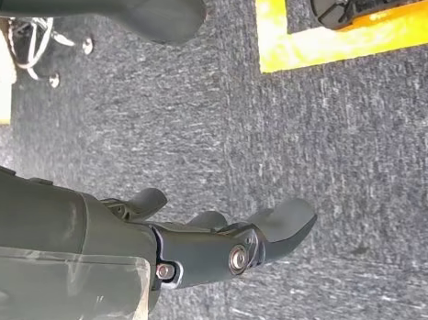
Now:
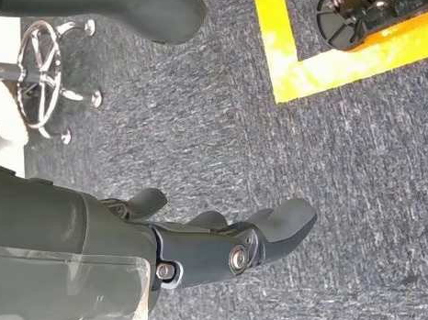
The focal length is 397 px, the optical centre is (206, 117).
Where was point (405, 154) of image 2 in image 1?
[373, 136]
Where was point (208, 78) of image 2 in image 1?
[198, 39]
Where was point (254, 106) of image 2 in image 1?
[240, 73]
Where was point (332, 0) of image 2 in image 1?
out of view
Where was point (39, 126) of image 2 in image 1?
[28, 67]
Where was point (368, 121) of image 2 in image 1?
[345, 101]
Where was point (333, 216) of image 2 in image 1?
[300, 186]
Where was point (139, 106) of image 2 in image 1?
[128, 59]
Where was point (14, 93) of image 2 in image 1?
[5, 31]
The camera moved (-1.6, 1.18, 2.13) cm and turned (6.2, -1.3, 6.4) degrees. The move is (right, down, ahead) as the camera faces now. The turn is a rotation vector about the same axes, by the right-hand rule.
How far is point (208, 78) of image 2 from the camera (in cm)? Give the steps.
Same point in image 1: (198, 39)
Lens distortion: small
With the camera's turn undone = (198, 39) rotated by (-6.2, 1.3, -6.4) degrees = (201, 84)
Parallax in x = 201 - 208 = -7 px, too small to triangulate
Estimated depth: about 92.2 cm
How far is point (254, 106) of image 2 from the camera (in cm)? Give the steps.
Same point in image 1: (240, 73)
Lens distortion: small
With the camera's turn undone = (240, 73) rotated by (-6.2, 1.3, -6.4) degrees = (246, 112)
Parallax in x = 246 - 254 = -8 px, too small to triangulate
Estimated depth: about 82.9 cm
